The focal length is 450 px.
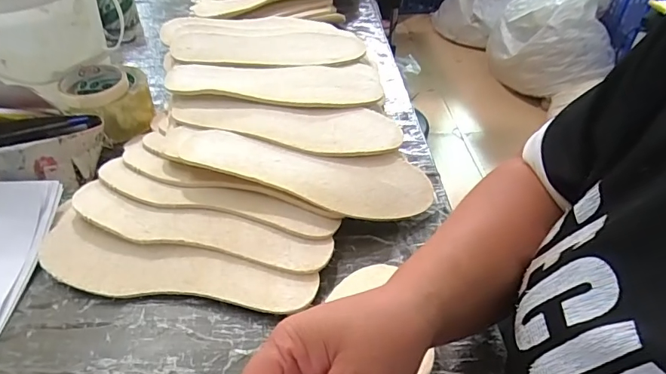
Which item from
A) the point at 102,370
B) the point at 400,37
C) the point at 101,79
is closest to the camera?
the point at 102,370

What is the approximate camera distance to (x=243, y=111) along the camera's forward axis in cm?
52.6

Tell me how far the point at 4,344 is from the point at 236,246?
21.1 cm

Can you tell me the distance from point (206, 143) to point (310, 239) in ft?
0.515

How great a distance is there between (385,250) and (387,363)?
8.72 inches

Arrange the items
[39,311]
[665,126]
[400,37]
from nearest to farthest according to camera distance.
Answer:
[665,126] → [39,311] → [400,37]

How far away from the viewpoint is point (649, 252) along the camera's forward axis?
0.227 meters

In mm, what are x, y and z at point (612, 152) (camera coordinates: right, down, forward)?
(163, -21, 281)

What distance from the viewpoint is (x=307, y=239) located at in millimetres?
437

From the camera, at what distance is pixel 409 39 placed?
2.639m

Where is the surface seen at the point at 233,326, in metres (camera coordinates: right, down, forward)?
(-0.088, 0.122, 0.393)

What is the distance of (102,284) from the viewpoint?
0.406 metres

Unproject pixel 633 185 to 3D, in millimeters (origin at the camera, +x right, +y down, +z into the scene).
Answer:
(159, -1, 256)

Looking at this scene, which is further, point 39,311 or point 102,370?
point 39,311

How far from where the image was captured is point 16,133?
0.497 meters

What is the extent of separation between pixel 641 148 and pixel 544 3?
197.8 cm

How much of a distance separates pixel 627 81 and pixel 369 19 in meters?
0.677

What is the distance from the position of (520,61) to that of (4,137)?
77.81 inches

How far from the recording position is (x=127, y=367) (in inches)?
14.30

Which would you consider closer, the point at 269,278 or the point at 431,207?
the point at 269,278

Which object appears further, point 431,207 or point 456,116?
point 456,116

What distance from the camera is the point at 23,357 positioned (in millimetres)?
364

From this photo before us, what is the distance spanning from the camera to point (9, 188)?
45.0 cm
